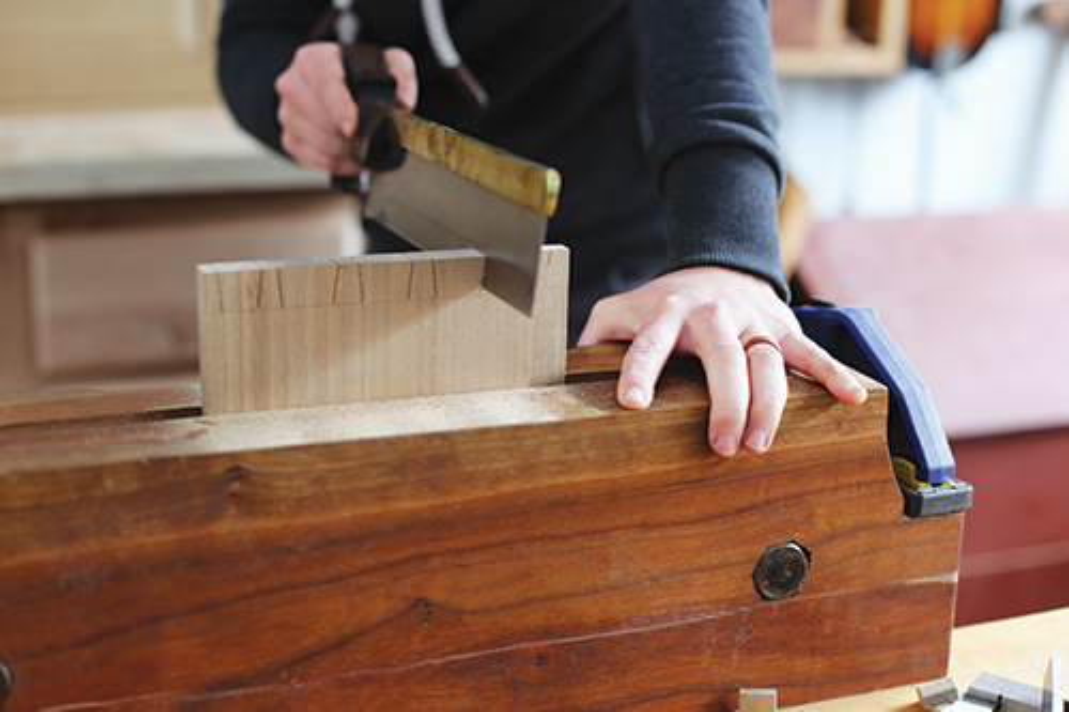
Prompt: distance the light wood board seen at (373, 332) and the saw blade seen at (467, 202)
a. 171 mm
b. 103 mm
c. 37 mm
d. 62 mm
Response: b

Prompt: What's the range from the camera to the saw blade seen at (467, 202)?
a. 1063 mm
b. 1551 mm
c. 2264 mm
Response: a

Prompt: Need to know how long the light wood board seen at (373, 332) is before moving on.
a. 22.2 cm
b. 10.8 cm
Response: a

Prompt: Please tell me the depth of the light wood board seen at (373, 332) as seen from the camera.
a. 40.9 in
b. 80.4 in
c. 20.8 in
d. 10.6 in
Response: a

